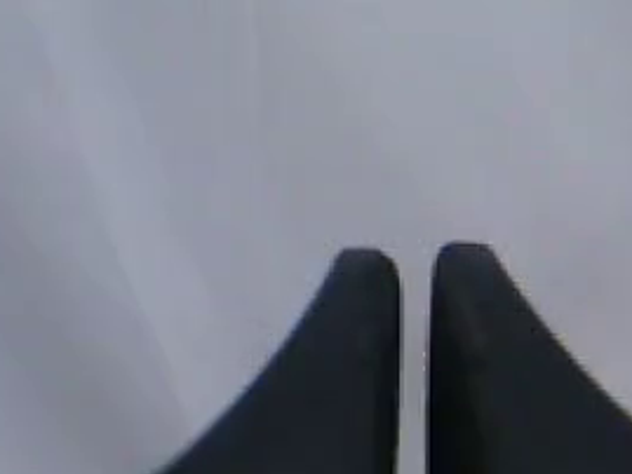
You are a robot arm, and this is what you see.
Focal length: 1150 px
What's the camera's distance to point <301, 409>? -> 86 mm
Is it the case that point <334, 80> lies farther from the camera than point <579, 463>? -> Yes
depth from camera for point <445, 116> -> 611 mm
